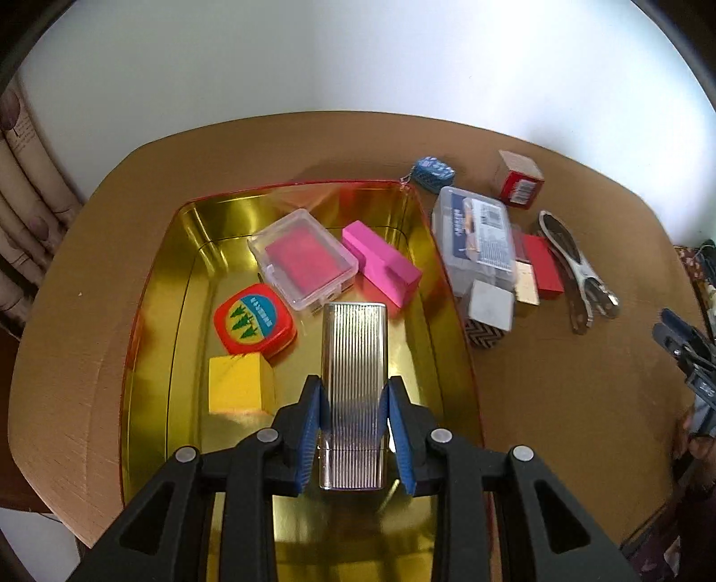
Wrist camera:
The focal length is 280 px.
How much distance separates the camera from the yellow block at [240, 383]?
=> The range from the camera to the yellow block at [240, 383] is 12.9 centimetres.
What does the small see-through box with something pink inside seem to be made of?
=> It seems to be made of clear plastic.
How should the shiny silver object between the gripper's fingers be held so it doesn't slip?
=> Firmly, by its two long sides
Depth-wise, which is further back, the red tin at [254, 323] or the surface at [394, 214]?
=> Seen from the camera, of the red tin at [254, 323] and the surface at [394, 214] the further one is the surface at [394, 214].
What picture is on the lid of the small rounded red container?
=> Green trees on yellow
